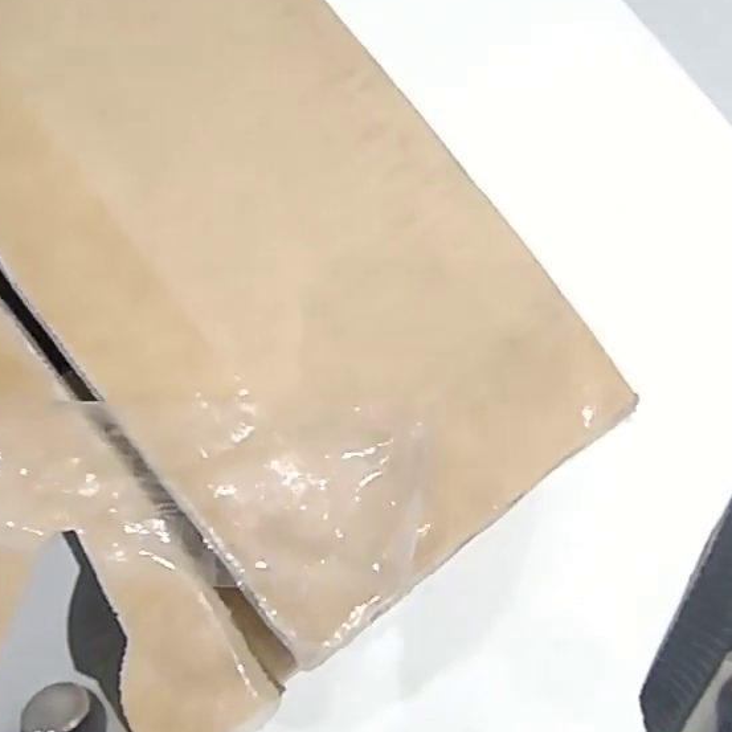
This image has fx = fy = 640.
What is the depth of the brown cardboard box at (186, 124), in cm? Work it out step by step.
Real size: about 12.0 cm
Opposite edges: (0, 268), (331, 13)
Apparent size = sqrt((331 - 0)^2 + (268 - 13)^2) = 418 px
Depth = focal length * real size / apparent size = 640 * 12.0 / 418 = 18.4 cm
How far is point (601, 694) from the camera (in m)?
0.342
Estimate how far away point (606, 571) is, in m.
0.341
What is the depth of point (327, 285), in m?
0.178
